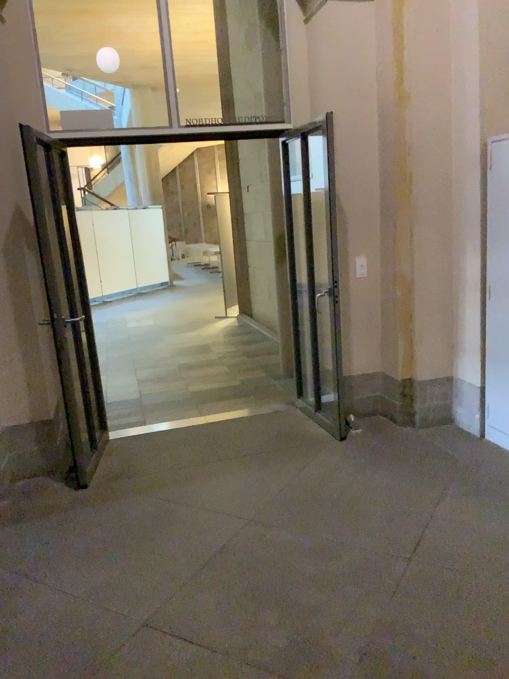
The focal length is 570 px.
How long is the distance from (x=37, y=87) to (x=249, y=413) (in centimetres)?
274

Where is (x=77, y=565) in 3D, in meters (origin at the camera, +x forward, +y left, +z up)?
(2.68, 0.84, -1.10)

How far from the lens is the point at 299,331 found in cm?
457

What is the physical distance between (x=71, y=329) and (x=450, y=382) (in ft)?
8.39

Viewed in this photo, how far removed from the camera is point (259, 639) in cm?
211

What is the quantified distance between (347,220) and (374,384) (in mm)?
1257

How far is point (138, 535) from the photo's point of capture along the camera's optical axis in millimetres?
2887

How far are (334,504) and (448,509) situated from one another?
0.58 meters

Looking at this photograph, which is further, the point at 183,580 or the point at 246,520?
the point at 246,520

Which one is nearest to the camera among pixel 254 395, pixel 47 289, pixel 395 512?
pixel 395 512

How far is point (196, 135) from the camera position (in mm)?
4102

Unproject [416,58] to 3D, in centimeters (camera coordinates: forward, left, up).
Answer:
(361, -104, 175)

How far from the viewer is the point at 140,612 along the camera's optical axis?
231cm

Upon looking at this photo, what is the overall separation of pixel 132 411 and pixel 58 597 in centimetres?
228

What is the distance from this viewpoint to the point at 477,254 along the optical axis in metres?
3.63

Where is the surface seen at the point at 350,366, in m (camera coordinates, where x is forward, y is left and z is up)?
(4.36, -0.74, -0.26)

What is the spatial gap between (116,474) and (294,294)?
6.52 ft

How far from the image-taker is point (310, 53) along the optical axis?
4070mm

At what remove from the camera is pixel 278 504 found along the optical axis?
10.1 feet

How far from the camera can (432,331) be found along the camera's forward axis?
3.85 meters

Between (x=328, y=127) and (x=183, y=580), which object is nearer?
(x=183, y=580)

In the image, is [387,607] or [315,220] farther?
[315,220]

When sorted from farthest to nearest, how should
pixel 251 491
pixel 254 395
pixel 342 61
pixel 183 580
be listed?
pixel 254 395
pixel 342 61
pixel 251 491
pixel 183 580
